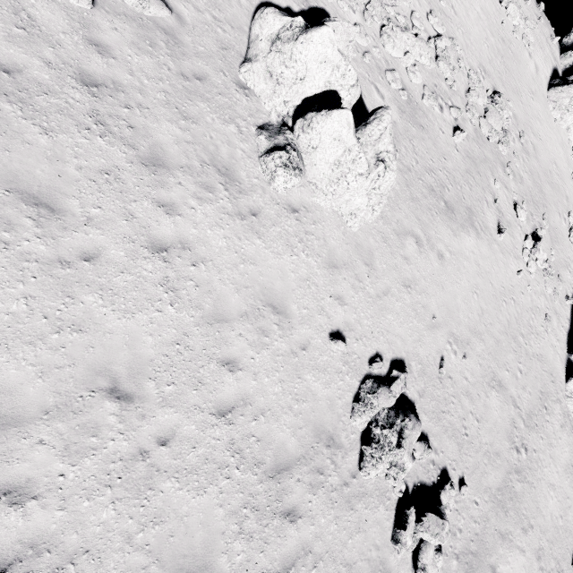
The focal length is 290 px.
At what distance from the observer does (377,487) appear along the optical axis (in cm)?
905

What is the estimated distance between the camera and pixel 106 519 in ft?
17.5

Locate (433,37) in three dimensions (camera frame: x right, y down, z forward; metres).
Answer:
(8.09, -13.70, 15.74)

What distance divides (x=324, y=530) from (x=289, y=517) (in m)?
1.29

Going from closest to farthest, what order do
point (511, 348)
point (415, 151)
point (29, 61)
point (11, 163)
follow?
1. point (11, 163)
2. point (29, 61)
3. point (415, 151)
4. point (511, 348)

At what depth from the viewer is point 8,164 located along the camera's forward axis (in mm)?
5551

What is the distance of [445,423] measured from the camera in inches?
456

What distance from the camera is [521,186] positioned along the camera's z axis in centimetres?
1884

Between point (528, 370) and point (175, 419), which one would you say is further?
point (528, 370)

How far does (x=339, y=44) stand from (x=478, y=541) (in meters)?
18.8

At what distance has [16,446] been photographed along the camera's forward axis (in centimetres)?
488

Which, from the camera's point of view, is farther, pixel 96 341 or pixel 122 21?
pixel 122 21

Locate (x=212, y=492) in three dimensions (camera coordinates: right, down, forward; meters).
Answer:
(-1.66, 4.63, 6.42)

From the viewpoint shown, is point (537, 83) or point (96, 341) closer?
point (96, 341)

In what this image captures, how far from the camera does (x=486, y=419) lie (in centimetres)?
1324

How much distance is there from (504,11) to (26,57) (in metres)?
30.1

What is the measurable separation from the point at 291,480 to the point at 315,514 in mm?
1250

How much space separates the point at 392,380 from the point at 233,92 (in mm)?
10717

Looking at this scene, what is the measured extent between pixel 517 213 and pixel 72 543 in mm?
23702

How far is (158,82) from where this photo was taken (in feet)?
24.7

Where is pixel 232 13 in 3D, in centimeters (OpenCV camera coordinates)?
(-176, -885, 930)

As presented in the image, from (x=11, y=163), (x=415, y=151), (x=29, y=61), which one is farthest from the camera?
(x=415, y=151)

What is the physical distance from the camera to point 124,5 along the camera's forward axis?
7434mm
